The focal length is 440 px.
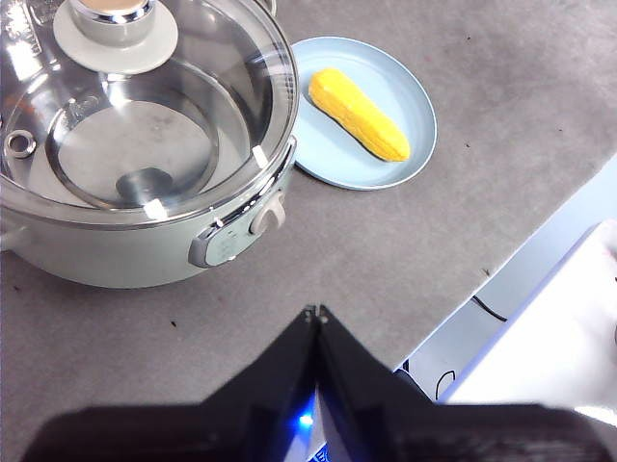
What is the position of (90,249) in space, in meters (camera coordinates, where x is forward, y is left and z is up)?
(0.274, 0.141, -0.011)

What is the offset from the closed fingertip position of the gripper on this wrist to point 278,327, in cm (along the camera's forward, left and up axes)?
(25.6, 3.3, -5.9)

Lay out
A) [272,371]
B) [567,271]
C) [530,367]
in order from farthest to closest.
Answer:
[567,271]
[530,367]
[272,371]

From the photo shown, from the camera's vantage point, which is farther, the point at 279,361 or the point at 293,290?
the point at 293,290

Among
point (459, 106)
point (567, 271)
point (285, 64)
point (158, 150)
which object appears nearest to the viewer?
point (285, 64)

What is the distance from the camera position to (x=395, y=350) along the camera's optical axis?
406 mm

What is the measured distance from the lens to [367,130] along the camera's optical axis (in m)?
0.46

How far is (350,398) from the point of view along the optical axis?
0.262ft

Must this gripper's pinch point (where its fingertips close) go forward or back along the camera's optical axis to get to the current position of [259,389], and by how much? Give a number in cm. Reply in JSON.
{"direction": "back", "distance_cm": 4.9}

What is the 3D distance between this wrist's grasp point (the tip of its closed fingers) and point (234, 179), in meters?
0.18

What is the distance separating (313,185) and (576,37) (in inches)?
20.45

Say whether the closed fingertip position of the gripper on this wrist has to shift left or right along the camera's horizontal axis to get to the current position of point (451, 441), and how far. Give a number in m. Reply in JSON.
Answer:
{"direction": "right", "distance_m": 0.016}

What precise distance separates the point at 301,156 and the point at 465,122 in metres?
0.22

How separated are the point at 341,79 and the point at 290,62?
146 mm

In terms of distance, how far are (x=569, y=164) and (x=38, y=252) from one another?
1.899ft

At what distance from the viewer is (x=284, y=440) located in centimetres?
8.3

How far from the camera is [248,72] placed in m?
0.36

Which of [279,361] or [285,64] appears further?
[285,64]

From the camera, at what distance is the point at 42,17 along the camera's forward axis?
318mm

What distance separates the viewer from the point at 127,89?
1.228 feet

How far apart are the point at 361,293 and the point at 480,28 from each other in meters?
0.45

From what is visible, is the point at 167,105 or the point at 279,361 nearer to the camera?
the point at 279,361

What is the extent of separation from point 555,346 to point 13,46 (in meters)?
0.55

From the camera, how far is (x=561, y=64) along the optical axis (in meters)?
0.64

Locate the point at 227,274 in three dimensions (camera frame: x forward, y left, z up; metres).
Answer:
(0.396, 0.080, -0.039)

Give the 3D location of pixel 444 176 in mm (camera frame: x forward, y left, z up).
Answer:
(502, -148, 63)

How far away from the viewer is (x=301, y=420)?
0.340 feet
